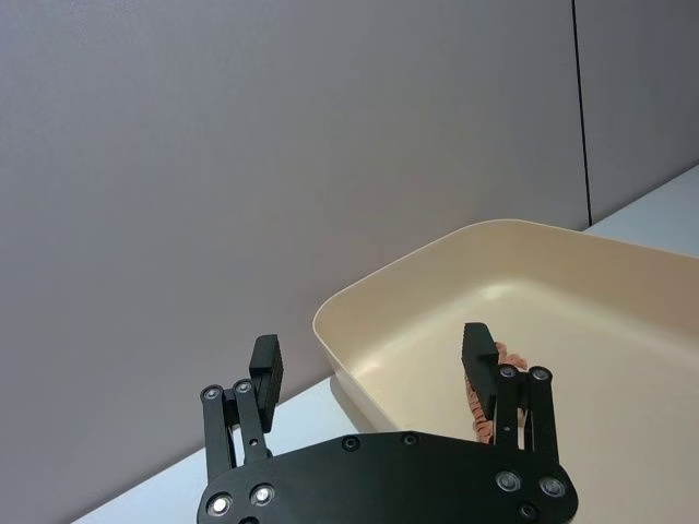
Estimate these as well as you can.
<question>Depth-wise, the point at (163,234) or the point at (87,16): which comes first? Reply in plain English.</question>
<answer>The point at (87,16) is nearer the lens.</answer>
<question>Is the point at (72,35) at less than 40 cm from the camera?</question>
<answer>Yes.</answer>
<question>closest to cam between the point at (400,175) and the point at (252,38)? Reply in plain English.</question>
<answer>The point at (252,38).</answer>
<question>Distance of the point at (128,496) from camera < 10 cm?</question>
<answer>No.</answer>
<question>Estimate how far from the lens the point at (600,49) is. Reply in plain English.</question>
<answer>Its depth is about 48.3 cm.</answer>
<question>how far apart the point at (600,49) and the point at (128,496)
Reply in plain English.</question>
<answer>~64.3 cm</answer>
